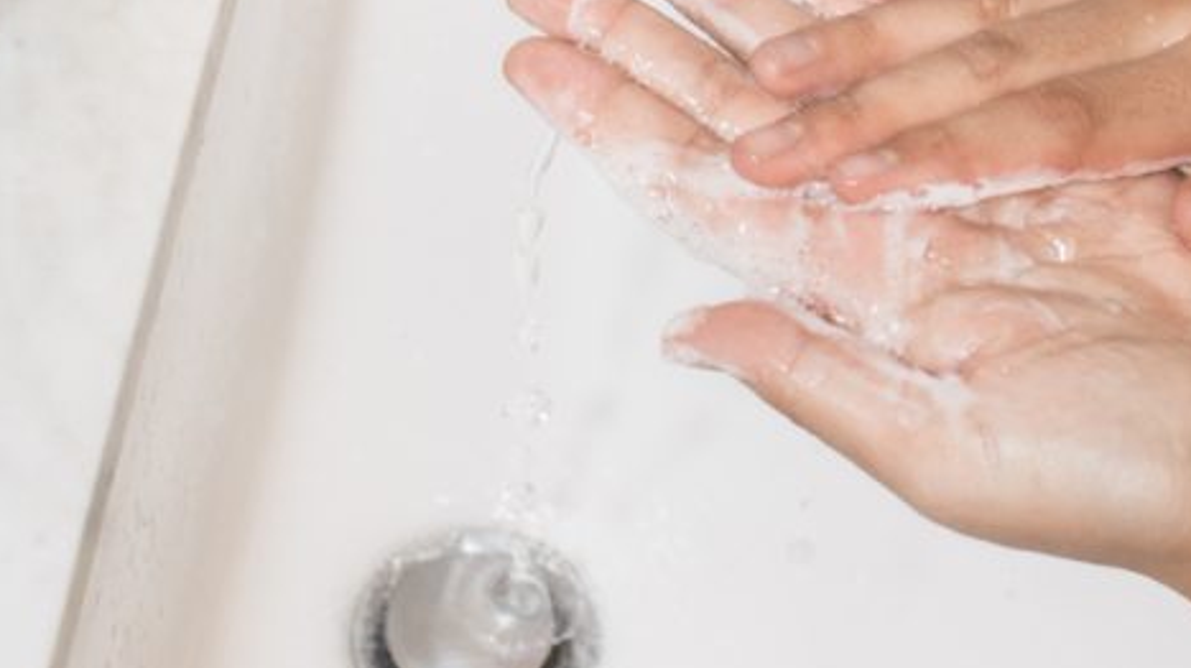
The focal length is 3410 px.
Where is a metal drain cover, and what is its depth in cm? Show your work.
Position in the image: (475, 638)
Edges: (353, 638), (598, 641)
Size in the image = √((598 − 353)² + (641 − 638)²) = 245 px
Real size ≈ 5.7 cm
Distance from the camera = focal length × real size ÷ size in the image = 3410 × 5.7 ÷ 245 = 79.3 cm
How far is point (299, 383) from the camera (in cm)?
80.2
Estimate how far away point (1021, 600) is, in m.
0.802
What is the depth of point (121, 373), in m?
0.672
